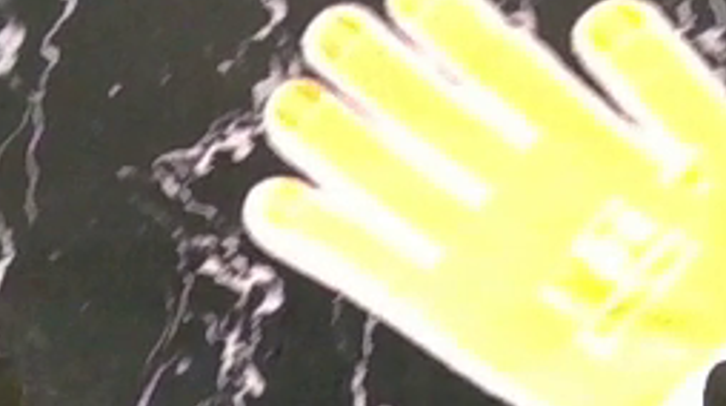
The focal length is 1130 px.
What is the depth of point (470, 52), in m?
0.397
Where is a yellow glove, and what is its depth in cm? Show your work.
Location: (575, 247)
Opposite edges: (498, 394), (705, 68)
Size in the image = sqrt((705 - 498)**2 + (394 - 68)**2) = 386 px
True size ~ 13.4 cm
Depth = focal length * true size / size in the image = 1130 * 13.4 / 386 = 39.2 cm
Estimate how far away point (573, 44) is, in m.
0.398
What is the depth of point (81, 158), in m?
0.405
